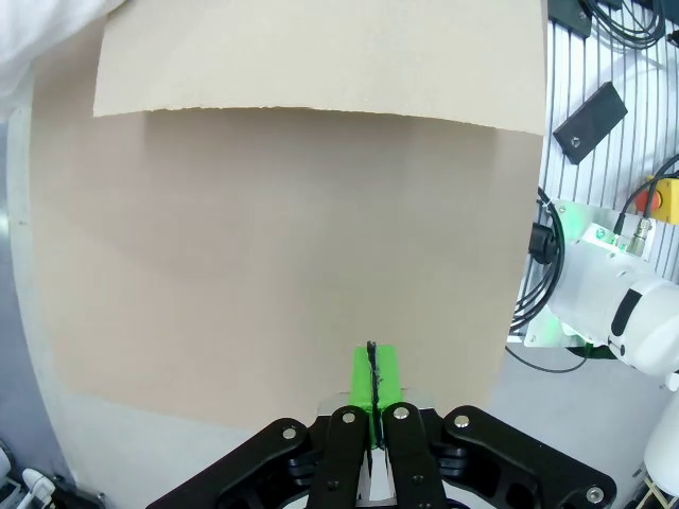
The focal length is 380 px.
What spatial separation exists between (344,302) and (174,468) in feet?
5.554

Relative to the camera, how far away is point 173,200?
1.223 ft

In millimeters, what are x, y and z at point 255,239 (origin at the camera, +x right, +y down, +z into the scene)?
(-84, -20, 383)

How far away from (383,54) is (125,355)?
0.441 m

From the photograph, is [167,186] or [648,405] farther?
[648,405]

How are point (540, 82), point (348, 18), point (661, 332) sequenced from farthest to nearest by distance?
1. point (661, 332)
2. point (540, 82)
3. point (348, 18)

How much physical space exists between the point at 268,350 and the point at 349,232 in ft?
0.526

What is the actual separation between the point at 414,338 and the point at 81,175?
0.423 meters

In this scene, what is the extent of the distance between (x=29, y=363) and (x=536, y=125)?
2.178 metres

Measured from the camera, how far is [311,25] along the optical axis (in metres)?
0.201

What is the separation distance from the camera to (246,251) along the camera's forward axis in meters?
0.387

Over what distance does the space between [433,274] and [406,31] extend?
25.2cm

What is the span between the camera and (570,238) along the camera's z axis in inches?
20.15

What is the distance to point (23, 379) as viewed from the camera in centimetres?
147.1

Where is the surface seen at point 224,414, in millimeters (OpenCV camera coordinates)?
(-143, 196, 444)

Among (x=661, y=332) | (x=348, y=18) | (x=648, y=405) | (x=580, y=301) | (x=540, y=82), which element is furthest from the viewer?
(x=648, y=405)

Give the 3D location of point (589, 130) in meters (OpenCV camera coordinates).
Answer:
(0.382, -0.194, 0.472)

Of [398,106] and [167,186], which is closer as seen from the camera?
[398,106]

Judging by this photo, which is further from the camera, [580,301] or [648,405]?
[648,405]

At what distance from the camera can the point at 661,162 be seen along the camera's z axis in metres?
0.491

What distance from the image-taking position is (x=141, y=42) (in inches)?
8.61

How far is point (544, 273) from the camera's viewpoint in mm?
514

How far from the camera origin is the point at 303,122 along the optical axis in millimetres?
353
